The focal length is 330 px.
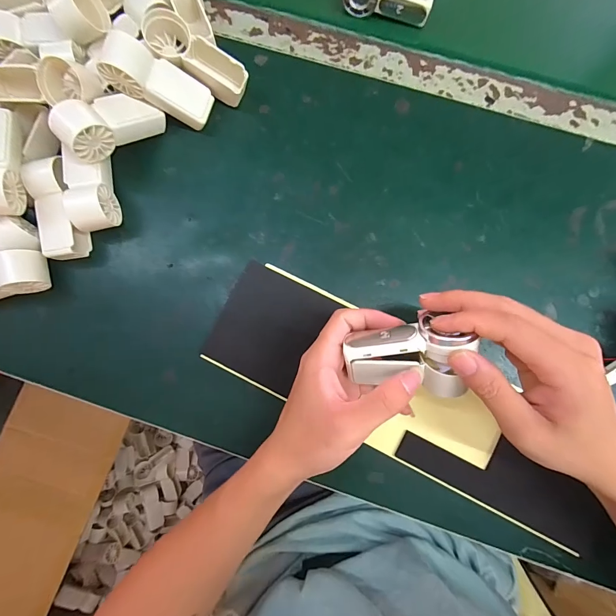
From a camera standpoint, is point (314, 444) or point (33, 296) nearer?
point (314, 444)

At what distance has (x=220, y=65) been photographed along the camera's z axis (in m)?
0.310

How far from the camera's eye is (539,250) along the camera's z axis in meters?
0.313

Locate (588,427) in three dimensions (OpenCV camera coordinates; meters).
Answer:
(0.162, 0.069, 0.189)

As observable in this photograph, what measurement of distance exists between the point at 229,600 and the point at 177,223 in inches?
16.33

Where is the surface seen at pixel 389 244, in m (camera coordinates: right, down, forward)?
(0.080, -0.062, 0.321)

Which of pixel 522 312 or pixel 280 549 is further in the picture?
pixel 280 549

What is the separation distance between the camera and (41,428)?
58.8cm

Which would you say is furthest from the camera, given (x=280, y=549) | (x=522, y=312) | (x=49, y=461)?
(x=49, y=461)

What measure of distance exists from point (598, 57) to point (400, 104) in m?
0.351

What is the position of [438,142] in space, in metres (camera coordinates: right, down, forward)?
(0.131, -0.166, 0.329)

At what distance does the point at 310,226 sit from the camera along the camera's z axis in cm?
32.7

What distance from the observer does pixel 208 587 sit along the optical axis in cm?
25.1

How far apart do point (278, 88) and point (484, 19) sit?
431mm

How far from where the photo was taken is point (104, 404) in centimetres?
31.3

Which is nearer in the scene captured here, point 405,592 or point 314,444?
point 314,444

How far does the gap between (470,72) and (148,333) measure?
0.425 metres

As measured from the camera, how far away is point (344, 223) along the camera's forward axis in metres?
0.326

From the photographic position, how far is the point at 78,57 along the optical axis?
322mm

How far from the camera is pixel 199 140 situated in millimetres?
338

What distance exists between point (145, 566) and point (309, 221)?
32.3 cm

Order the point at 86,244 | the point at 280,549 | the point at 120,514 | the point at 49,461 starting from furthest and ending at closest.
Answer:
the point at 120,514, the point at 49,461, the point at 280,549, the point at 86,244

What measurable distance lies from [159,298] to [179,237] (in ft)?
0.208
